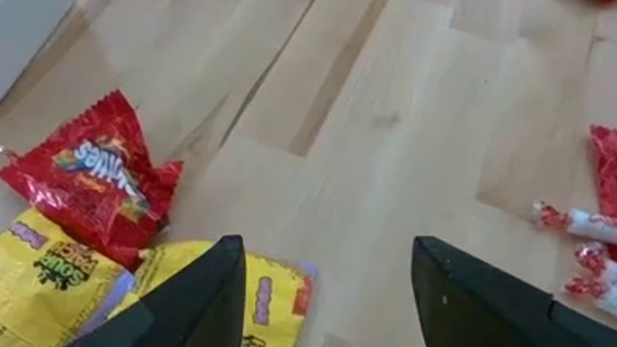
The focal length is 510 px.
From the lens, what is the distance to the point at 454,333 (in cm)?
8.7

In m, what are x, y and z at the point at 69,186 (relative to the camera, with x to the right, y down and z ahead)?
(-0.111, 0.006, 0.231)

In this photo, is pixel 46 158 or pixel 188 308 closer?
pixel 188 308

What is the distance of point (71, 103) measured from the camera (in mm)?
279

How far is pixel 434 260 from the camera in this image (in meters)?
0.094

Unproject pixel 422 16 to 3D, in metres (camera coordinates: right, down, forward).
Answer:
(0.074, -0.104, 0.336)

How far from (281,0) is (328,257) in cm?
18.6

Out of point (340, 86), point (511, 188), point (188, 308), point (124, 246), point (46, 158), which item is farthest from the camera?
point (340, 86)

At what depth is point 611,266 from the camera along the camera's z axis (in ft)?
0.766

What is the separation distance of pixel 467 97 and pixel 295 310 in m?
0.162

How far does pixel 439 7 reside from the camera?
34.2 cm

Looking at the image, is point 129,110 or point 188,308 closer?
point 188,308

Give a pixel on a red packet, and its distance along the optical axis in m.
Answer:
[94, 172], 0.235 m

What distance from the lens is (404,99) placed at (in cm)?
29.5

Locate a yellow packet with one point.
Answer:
(251, 338)

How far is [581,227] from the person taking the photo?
0.244m

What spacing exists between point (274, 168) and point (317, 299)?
0.238ft

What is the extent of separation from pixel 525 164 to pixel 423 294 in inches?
7.82

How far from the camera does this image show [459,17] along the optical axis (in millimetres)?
337
